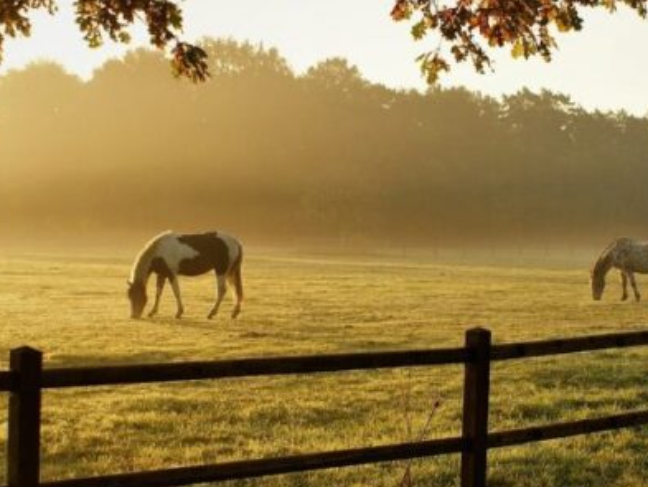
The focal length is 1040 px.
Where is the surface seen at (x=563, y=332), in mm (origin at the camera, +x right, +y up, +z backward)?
(4776, -1779, -20407)

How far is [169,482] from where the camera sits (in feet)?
18.0

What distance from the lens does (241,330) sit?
2111cm

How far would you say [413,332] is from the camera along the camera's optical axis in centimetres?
2021

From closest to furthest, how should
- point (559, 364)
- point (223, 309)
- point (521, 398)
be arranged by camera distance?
point (521, 398) < point (559, 364) < point (223, 309)

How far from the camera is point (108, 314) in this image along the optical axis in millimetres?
24559

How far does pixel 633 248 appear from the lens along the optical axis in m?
31.8

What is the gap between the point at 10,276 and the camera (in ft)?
124

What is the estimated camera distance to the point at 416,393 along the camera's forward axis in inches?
521

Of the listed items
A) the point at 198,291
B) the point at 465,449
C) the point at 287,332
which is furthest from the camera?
the point at 198,291

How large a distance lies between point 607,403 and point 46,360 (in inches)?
344

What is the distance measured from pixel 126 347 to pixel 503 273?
91.8 ft

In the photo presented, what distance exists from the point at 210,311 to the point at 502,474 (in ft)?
56.2

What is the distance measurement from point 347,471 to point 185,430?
2.42 metres

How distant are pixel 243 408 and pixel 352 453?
660cm

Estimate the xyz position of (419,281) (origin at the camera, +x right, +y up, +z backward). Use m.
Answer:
(3.38, -1.34, -36.33)

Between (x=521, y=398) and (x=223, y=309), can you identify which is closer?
(x=521, y=398)

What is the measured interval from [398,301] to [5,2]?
67.0 ft

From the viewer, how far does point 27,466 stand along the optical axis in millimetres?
5284

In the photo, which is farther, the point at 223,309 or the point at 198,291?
the point at 198,291

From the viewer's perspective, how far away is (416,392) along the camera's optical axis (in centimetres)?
1333

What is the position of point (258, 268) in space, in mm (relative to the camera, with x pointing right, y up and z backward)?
(-2802, -1124, -46176)
